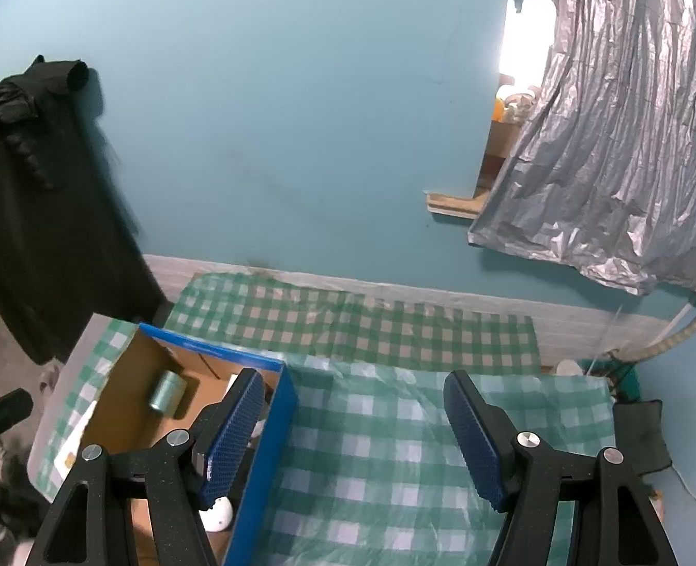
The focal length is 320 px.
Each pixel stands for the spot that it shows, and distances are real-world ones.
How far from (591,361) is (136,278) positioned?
1.829 meters

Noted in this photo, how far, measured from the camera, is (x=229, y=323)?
921 mm

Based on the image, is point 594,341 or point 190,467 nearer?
point 190,467

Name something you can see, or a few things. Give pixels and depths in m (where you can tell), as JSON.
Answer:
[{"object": "silver curtain", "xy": [626, 140]}, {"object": "box", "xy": [270, 427], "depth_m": 0.306}]

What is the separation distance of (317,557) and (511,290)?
2.740 ft

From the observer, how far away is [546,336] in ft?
3.157

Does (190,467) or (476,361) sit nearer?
(190,467)

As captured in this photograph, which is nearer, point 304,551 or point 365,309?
point 304,551

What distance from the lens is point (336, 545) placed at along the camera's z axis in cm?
28.2

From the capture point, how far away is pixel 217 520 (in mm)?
273

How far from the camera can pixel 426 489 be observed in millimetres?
328

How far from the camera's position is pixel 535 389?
1.331ft

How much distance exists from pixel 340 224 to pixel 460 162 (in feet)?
1.105

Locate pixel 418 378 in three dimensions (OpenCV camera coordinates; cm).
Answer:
(10.1, 13.7, 43.7)

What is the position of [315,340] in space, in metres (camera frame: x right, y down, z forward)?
(-0.090, 0.159, 0.868)

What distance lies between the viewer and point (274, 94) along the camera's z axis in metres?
0.569

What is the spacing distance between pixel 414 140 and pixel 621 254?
0.568 m

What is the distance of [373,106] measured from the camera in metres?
0.561
